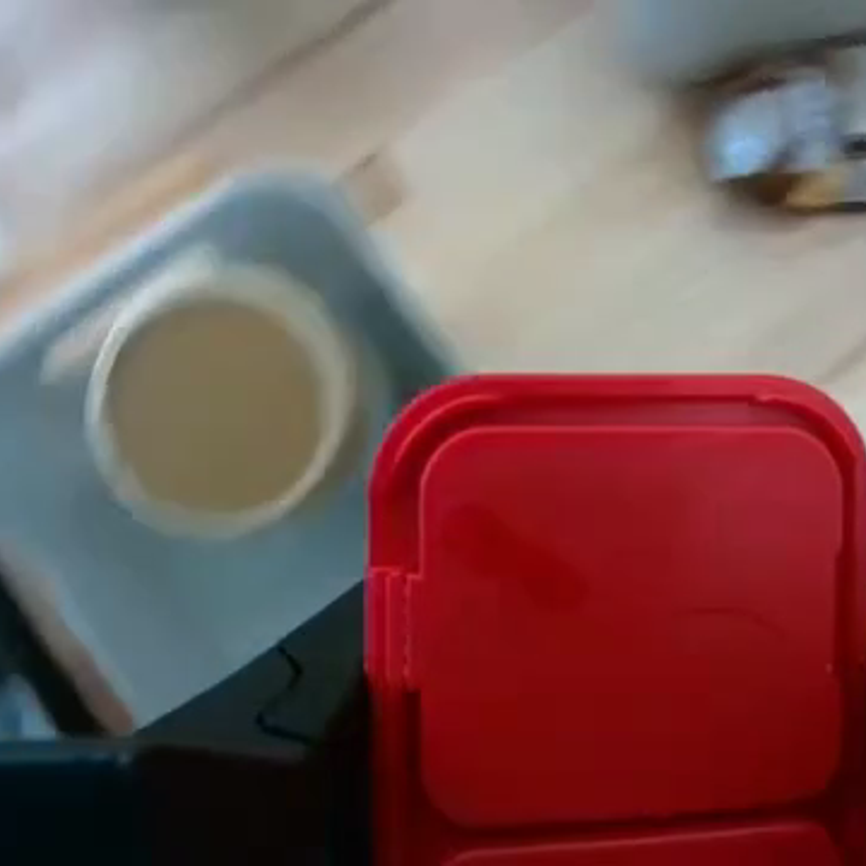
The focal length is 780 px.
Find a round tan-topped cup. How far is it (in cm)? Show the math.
Location: (220, 405)
Edge pixels: (91, 448), (352, 362)
Span in the image = sqrt((352 - 91)^2 + (448 - 362)^2) = 275 px
Real span: about 6.1 cm
Distance = focal length * real span / span in the image = 780 * 6.1 / 275 = 17.3 cm
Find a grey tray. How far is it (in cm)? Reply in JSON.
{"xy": [176, 604], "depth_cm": 27.9}
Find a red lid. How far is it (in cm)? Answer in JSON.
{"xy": [621, 518], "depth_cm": 6.8}
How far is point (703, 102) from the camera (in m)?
0.290
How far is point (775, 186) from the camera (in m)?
0.266
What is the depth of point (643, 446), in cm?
6.8
